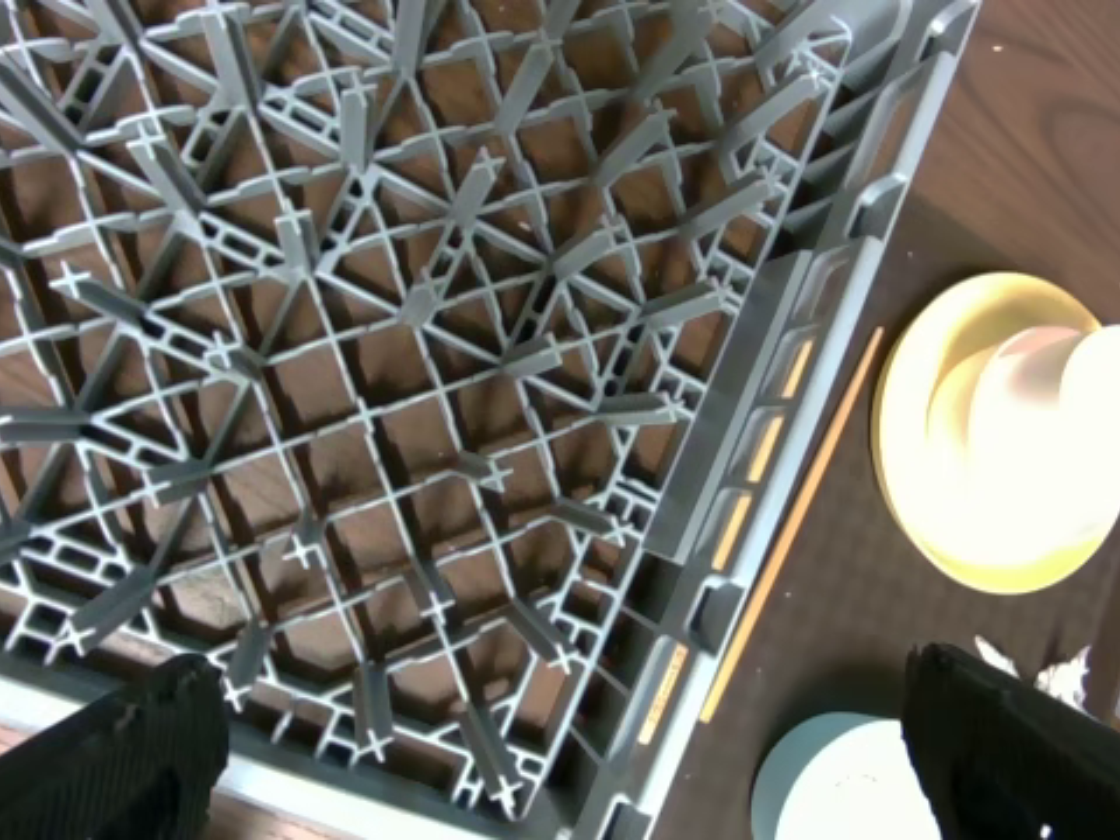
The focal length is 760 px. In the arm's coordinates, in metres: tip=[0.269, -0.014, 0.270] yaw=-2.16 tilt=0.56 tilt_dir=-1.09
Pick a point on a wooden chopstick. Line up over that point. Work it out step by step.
Wooden chopstick: at (859, 376)
Spot straight below the gripper: (385, 508)
Offset right in the image: about 0.261 m
Offset up in the image: about 0.071 m
Image right, in the arm's axes = (cos(yaw), sin(yaw)) = (cos(-2.16), sin(-2.16)) = (-0.556, -0.831)
Image up, in the arm's axes = (-sin(yaw), cos(yaw)) = (0.831, -0.556)
Move = offset right * image right + offset up * image up = 0.261 * (-0.556, -0.831) + 0.071 * (0.831, -0.556) = (-0.086, -0.256) m
New position = tip + move = (0.269, -0.014) + (-0.086, -0.256) = (0.183, -0.270) m
Length of the move = sqrt((-0.086)^2 + (-0.256)^2) = 0.270 m
Lined up before moving (within 0.02 m)? 0.270 >= 0.02, so no
